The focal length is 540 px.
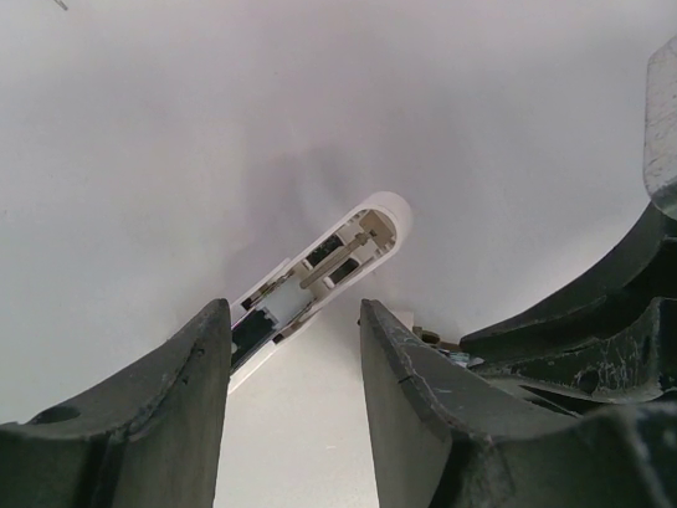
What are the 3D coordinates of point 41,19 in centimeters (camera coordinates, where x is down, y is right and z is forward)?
(-10.6, -13.4, 23.1)

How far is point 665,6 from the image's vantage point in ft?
1.330

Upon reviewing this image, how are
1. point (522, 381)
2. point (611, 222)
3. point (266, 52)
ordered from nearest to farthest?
1. point (522, 381)
2. point (266, 52)
3. point (611, 222)

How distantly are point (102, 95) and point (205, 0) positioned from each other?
76mm

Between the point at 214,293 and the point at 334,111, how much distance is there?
0.376ft

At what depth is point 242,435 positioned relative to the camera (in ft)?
0.721

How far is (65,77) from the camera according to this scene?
229 millimetres

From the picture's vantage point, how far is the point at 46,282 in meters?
0.206

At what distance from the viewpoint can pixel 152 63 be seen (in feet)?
0.806

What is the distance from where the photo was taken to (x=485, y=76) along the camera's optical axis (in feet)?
1.056

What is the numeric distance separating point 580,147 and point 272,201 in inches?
7.95

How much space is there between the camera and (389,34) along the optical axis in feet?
0.995

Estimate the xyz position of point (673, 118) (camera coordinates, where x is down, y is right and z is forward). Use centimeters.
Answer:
(-2.4, 6.0, 9.9)

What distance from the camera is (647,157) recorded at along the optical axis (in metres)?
0.103

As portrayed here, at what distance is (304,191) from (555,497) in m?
0.223

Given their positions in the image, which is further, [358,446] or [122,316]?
[358,446]

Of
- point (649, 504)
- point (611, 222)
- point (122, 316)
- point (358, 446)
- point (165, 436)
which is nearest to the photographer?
point (649, 504)

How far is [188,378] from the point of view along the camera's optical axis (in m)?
0.091

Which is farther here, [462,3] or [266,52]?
[462,3]

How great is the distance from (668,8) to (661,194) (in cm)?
39.9

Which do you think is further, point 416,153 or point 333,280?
point 416,153

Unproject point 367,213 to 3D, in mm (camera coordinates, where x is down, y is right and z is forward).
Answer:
(-15, 10, 193)
